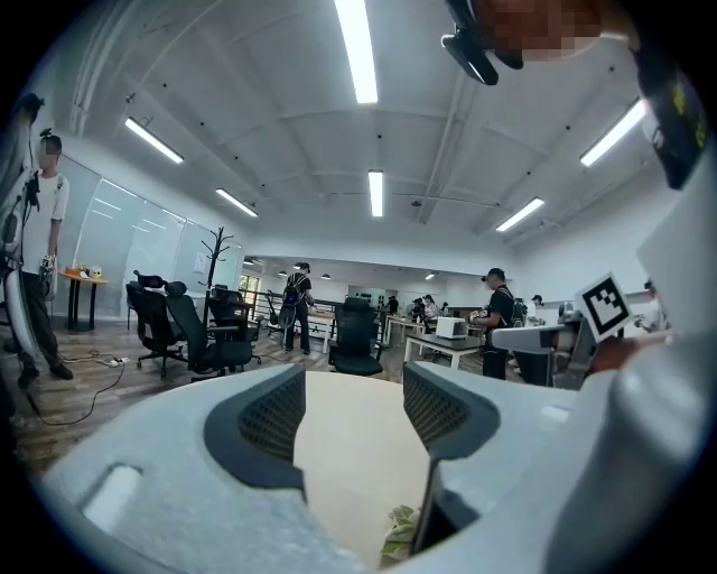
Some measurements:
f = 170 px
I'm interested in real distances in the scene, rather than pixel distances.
The straight-line distance between the spot at <285, 229> and the spot at <225, 363> is 4.38 meters.
Relative to the camera, the spot at <428, 244> sits at a depth of 4.13 meters.
The spot at <425, 252> appears at a camera distance of 4.11 meters.
When the spot at <463, 172> and the spot at <285, 229> are compared by distance to the camera, the closer is the spot at <463, 172>.
